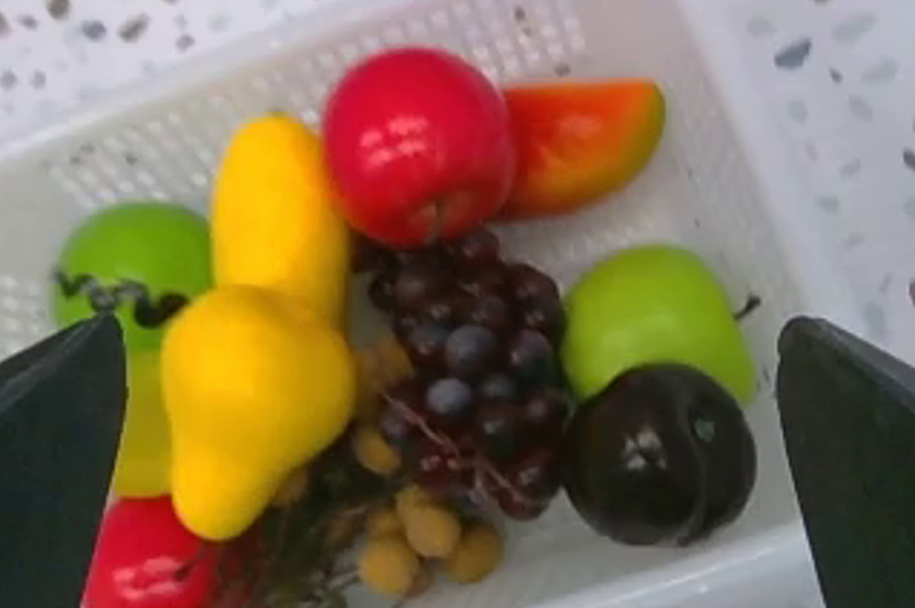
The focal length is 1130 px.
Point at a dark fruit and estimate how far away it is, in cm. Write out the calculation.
Location: (655, 448)
Edges: (563, 454), (755, 454)
Span in the image = 755 − 563 = 192 px
Real span ≈ 6.4 cm
Distance from the camera = focal length × real span / span in the image = 1130 × 6.4 / 192 = 37.7 cm
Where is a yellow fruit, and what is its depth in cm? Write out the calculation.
Location: (279, 233)
Edges: (210, 220), (342, 220)
Span in the image = 342 − 210 = 132 px
Real span ≈ 5.7 cm
Distance from the camera = focal length × real span / span in the image = 1130 × 5.7 / 132 = 48.8 cm
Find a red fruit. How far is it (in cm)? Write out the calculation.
Location: (414, 121)
Edges: (395, 49), (442, 236)
Span in the image = √((442 − 395)² + (236 − 49)²) = 193 px
Real span ≈ 7.6 cm
Distance from the camera = focal length × real span / span in the image = 1130 × 7.6 / 193 = 44.5 cm
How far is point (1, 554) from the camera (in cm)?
10.9
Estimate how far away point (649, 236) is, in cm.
51.3
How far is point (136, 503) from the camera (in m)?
0.45
